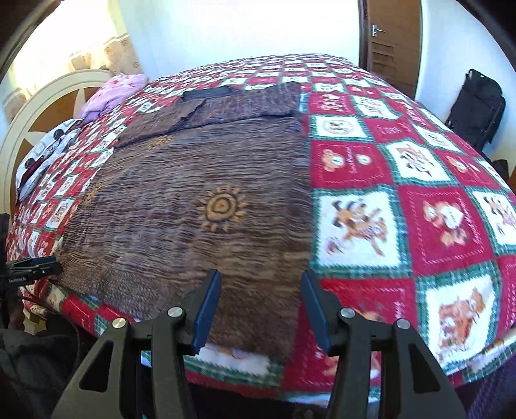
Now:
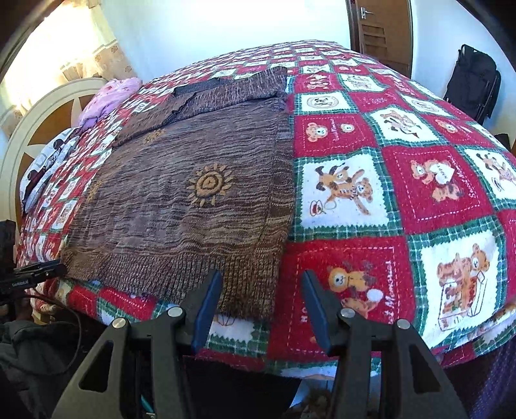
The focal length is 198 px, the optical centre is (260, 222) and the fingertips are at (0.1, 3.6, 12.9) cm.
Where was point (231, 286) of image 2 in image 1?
[248, 323]
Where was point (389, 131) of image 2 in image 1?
[405, 168]
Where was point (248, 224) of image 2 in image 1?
[263, 256]
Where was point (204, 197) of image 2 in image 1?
[215, 221]
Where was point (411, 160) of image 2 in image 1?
[423, 201]
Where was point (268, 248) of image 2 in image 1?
[287, 286]
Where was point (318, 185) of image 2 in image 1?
[334, 221]
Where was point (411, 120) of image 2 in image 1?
[425, 156]
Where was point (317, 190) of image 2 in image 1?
[333, 226]
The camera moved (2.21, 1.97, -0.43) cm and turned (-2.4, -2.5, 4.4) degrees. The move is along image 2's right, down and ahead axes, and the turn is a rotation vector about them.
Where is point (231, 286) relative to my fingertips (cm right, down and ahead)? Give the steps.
Same point in image 1: (248, 323)
Lens distortion: small
With the camera's turn undone = (248, 323) rotated by (2.4, 2.5, -4.4) degrees = (264, 313)
Shift in x = 264 - 231 = 33 px
Pixels from centre = 264 - 260 = 4 px
Depth = (focal length * move right - pixels from centre * move ahead) / shift = (198 * 2.21 - 4 * (-0.43)) / 33 = (437.58 - (-1.72)) / 33 = 439.3 / 33 = 13.3 cm
Right of the camera ~ -2.0 cm
Down from the camera ~ 4.6 cm
Offset = (right, down, depth) - fingertips = (-2.0, 4.6, 13.3) - (0.1, 3.6, 12.9) = (-2.1, 1.0, 0.4) cm
Is that point where the fingertips would close? maybe
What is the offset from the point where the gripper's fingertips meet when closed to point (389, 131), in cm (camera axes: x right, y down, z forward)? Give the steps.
Same point in image 1: (405, 168)
Lens distortion: too large to triangulate
Depth by eye ~ 17.1 cm
Right of the camera ~ 14.6 cm
Down from the camera ~ -10.2 cm
Offset = (right, down, depth) - fingertips = (14.6, -10.2, 17.1) - (0.1, 3.6, 12.9) = (14.5, -13.8, 4.2) cm
Is that point where the fingertips would close? no
